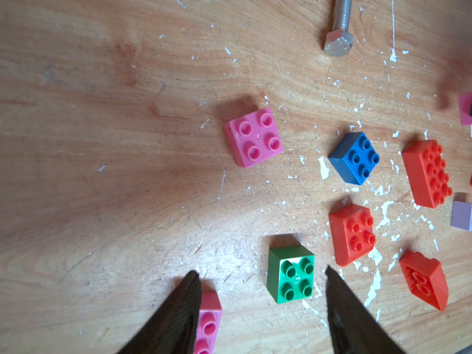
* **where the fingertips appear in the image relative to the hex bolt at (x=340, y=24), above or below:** below
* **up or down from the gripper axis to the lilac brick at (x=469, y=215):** down
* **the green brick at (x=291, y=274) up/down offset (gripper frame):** down: 5.1 centimetres
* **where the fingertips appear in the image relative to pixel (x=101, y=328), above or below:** above
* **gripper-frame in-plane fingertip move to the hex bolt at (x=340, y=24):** right: 6.8 centimetres, then up: 10.5 centimetres
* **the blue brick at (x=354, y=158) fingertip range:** 12.9 centimetres
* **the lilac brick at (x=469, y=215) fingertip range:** 30.9 centimetres
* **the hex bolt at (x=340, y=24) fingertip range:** 18.8 centimetres
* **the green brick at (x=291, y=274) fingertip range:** 6.9 centimetres
